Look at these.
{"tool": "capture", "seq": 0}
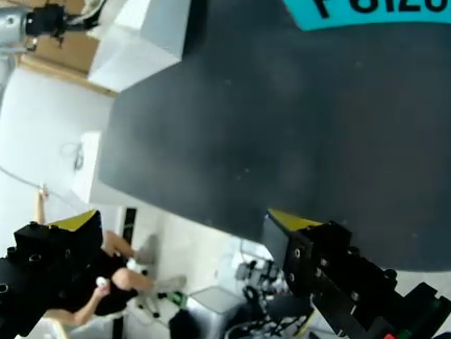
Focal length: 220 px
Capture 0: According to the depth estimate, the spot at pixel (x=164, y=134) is 20.5 in from the camera.
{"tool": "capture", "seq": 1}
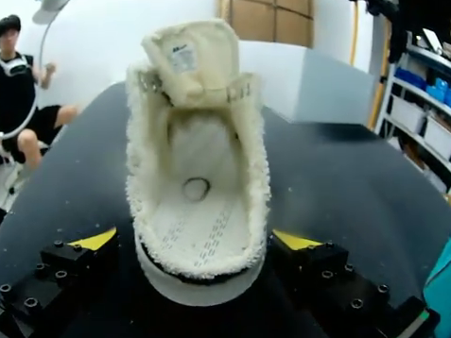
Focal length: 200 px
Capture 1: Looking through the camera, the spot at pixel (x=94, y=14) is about 34.1 in away.
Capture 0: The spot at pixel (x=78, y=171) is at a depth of 52.2 in.
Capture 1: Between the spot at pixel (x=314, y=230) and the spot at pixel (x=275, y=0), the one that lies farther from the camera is the spot at pixel (x=275, y=0).
